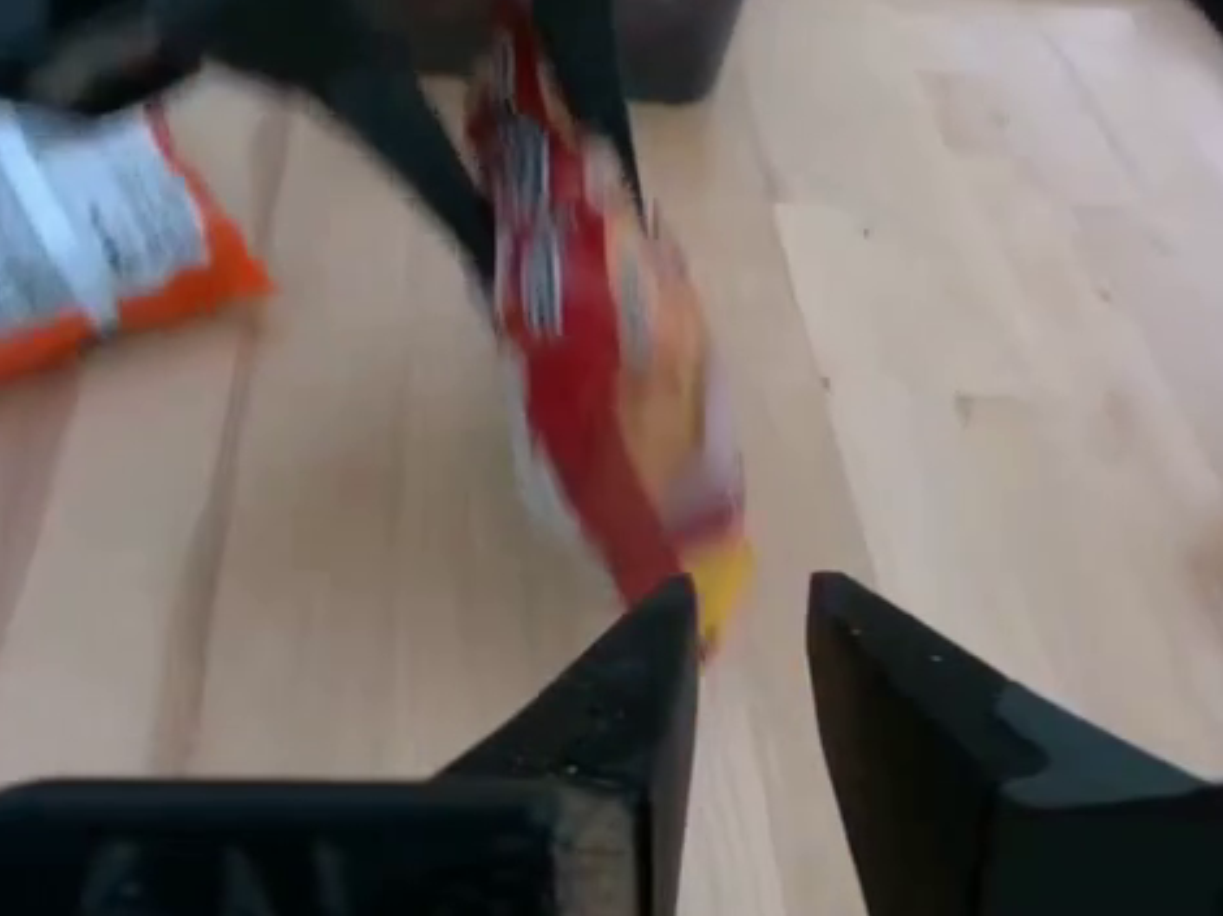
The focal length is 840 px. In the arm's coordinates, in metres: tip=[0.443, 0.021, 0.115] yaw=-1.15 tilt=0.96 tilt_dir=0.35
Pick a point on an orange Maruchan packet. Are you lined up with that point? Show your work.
Orange Maruchan packet: at (35, 238)
Going straight down, the gripper lands at: (657, 805)
Gap right in the picture: about -0.181 m
Gap up in the picture: about 0.135 m
Picture right, in the arm's axes = (cos(yaw), sin(yaw)) = (cos(-1.15), sin(-1.15)) = (0.408, -0.913)
Picture up, in the arm's axes = (-sin(yaw), cos(yaw)) = (0.913, 0.408)
Move = gap right * picture right + gap up * picture up = -0.181 * (0.408, -0.913) + 0.135 * (0.913, 0.408) = (0.049, 0.220) m
New position = tip + move = (0.443, 0.021) + (0.049, 0.220) = (0.492, 0.241) m
Length of the move = sqrt(0.049^2 + 0.220^2) = 0.225 m
Lined up (within 0.02 m)? 0.225 >= 0.02, so no
